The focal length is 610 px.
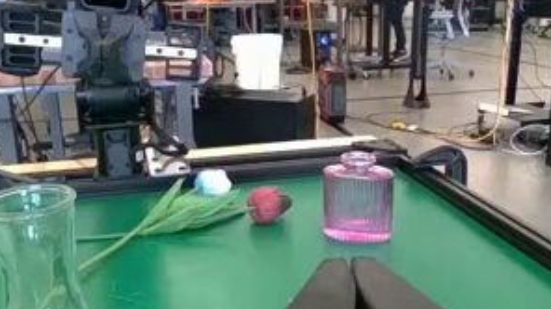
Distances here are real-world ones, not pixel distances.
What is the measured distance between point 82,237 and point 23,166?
0.928 ft

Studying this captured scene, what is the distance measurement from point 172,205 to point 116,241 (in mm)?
98

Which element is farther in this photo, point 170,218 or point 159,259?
point 170,218

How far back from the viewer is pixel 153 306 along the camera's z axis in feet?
1.55

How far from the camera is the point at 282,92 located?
2876 millimetres

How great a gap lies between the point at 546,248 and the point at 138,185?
1.515ft

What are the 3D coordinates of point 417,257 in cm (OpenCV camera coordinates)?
(13.0, 9.5, 55.0)

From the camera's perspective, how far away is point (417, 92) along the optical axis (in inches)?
194.82

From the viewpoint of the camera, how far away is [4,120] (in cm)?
200.2

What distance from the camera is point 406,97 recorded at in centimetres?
495.4

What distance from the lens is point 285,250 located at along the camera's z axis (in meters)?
0.57

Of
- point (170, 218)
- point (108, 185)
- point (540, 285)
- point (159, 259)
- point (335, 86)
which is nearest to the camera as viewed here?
point (540, 285)

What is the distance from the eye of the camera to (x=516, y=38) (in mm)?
3829

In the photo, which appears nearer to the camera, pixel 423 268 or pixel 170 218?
pixel 423 268

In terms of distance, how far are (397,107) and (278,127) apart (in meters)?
2.28

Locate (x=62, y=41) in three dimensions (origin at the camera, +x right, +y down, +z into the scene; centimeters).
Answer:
(-19.8, -10.4, 57.1)

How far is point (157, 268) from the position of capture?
0.54m

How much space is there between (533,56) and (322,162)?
4231 mm

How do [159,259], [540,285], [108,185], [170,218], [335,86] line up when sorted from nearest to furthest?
[540,285], [159,259], [170,218], [108,185], [335,86]

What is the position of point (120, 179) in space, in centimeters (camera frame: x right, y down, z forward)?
(-19.1, 3.1, 74.6)

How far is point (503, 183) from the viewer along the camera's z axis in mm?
3245

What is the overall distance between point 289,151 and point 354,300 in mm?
766
